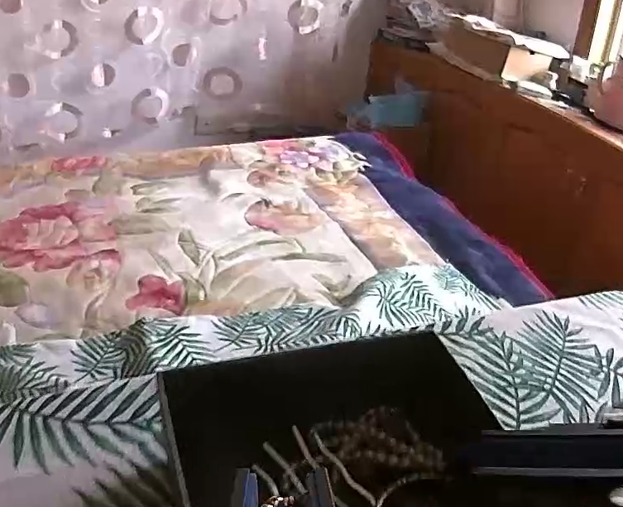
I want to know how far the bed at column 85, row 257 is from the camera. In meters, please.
roughly 0.825 m

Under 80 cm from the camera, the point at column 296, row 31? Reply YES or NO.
NO

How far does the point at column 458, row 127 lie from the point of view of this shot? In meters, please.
roughly 1.760 m

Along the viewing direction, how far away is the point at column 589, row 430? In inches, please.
roughly 5.2 in

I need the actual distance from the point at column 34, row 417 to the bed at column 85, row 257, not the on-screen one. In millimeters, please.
roughly 659 mm

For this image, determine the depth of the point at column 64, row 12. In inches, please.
roughly 59.1 in

